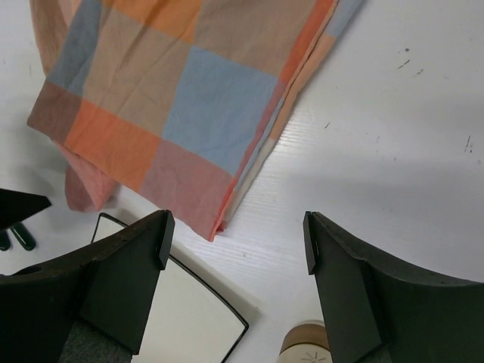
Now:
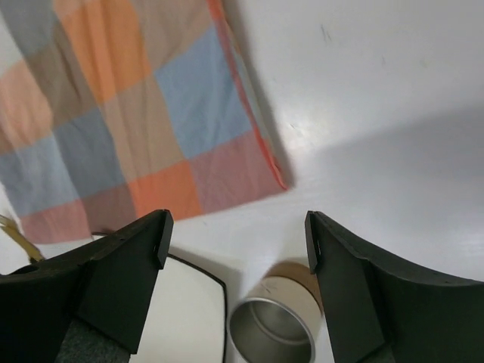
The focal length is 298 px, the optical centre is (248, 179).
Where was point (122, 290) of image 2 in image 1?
on the gripper
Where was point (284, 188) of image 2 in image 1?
hidden
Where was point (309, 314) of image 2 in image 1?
out of view
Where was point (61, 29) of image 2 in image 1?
out of view
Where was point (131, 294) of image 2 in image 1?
on the gripper
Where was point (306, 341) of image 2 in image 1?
out of view
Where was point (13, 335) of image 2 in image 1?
on the gripper
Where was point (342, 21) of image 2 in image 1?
out of view
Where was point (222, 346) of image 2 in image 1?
out of view
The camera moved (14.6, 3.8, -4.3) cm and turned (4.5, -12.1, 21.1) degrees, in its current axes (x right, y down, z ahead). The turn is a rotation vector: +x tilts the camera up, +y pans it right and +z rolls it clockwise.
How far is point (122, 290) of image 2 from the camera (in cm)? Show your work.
Match in image 1: it moves with the camera, so can't triangulate
Estimated depth ≈ 10.0 cm
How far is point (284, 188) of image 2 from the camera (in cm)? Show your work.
Match in image 1: hidden, so can't triangulate
Estimated depth ≈ 28.9 cm
